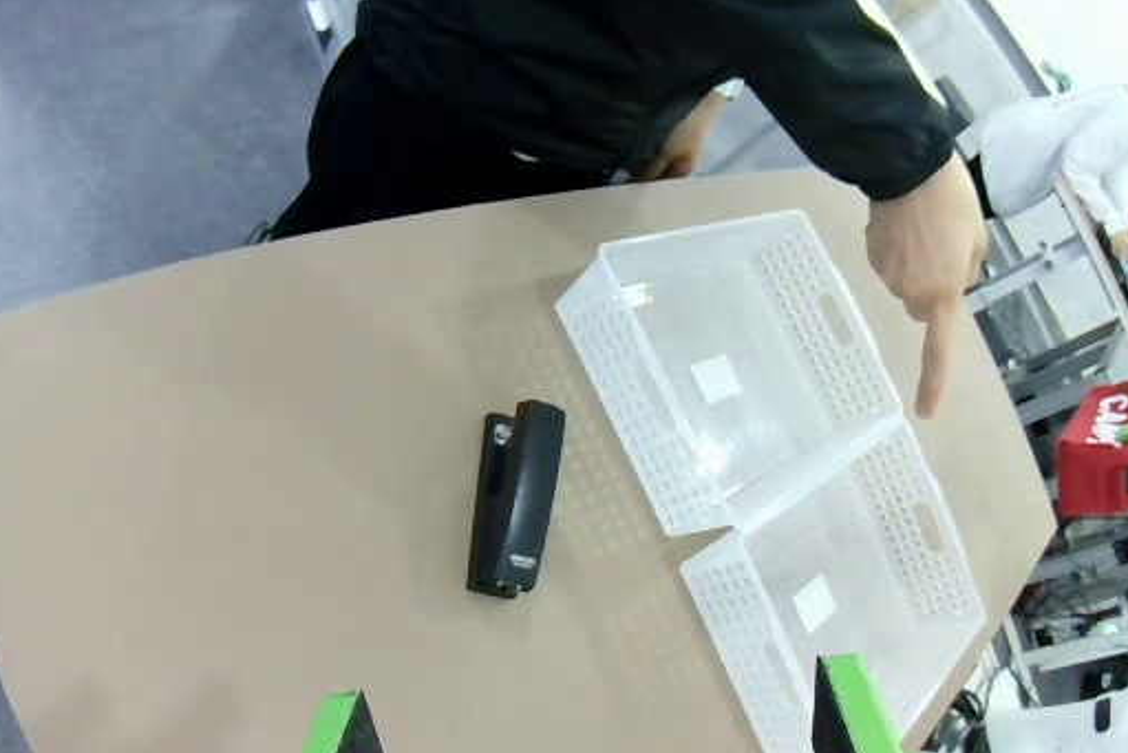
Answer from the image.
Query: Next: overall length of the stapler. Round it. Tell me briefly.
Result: The span of the stapler along its longest direction is 12 centimeters.
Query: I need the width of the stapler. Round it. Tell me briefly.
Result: To grasp the stapler, the gripper must open about 5 centimeters.
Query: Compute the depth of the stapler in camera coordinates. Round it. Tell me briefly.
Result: From the lens, the stapler is about 46 centimeters away.
